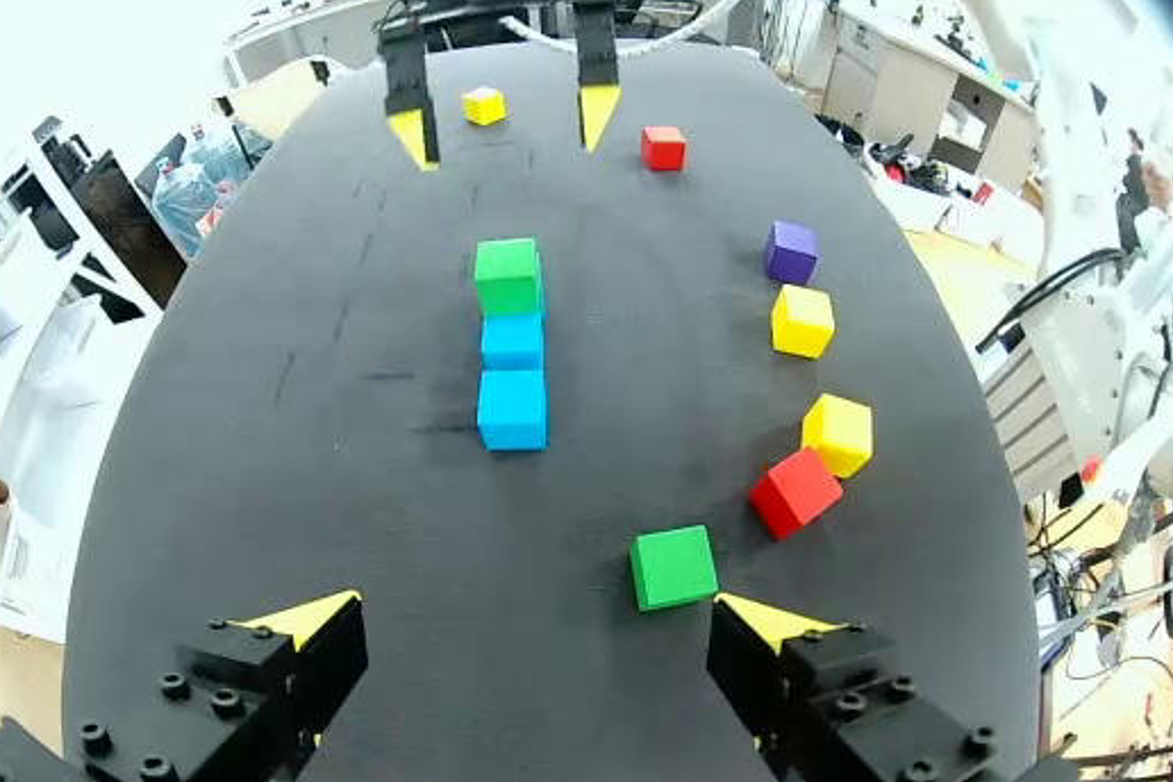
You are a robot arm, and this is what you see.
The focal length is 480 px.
How far away does the green cube @ (x=674, y=562) sit from the point where this was shot? Use mm.

186

which of the red cube @ (x=799, y=485) and the purple cube @ (x=789, y=244) does the camera see from farther away

purple cube

Planning a pinch grasp on the resting blue cube @ (x=510, y=394): how wide is it? Use mm.

32

